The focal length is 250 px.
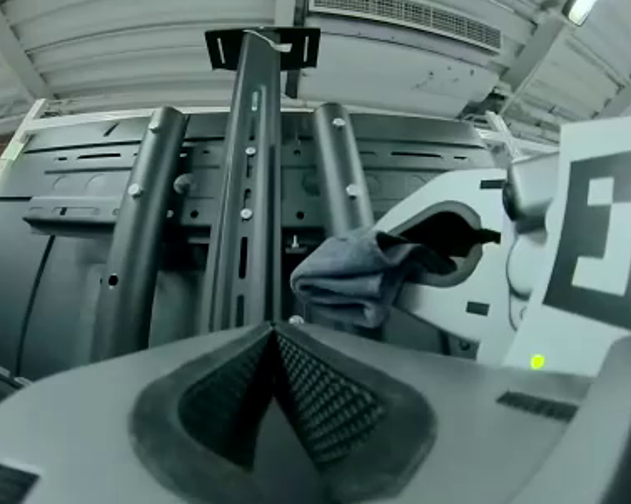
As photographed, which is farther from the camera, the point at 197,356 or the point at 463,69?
the point at 463,69

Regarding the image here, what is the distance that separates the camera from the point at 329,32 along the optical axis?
1.011 metres

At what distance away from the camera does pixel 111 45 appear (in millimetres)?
974

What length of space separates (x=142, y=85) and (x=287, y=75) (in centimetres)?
115.9

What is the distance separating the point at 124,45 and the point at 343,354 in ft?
6.825

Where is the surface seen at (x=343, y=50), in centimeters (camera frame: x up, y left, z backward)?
(106.3, -19.3, -110.1)

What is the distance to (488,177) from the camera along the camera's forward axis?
0.426 feet

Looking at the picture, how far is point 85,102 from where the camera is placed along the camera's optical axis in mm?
1188

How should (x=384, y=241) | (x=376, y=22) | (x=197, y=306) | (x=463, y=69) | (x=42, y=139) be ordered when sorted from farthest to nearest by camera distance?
(x=463, y=69) → (x=376, y=22) → (x=42, y=139) → (x=197, y=306) → (x=384, y=241)

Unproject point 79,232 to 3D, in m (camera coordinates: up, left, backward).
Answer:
(0.011, 0.295, -0.236)

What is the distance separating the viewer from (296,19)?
0.994 m

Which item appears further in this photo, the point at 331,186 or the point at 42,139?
the point at 42,139

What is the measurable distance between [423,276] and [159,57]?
1.994 meters

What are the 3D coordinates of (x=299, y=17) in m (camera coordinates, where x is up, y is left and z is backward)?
(1.233, 0.032, -0.988)

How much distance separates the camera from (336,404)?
0.077m

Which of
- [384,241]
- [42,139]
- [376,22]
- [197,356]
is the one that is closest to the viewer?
[197,356]

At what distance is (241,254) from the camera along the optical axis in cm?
25.0

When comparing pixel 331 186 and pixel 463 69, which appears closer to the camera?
pixel 331 186

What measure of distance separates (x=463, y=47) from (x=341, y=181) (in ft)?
5.401

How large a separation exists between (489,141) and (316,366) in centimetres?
112.2

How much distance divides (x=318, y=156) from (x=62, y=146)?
22.40 inches

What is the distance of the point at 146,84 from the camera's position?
133.5 cm

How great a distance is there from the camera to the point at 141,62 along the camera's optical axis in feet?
3.815
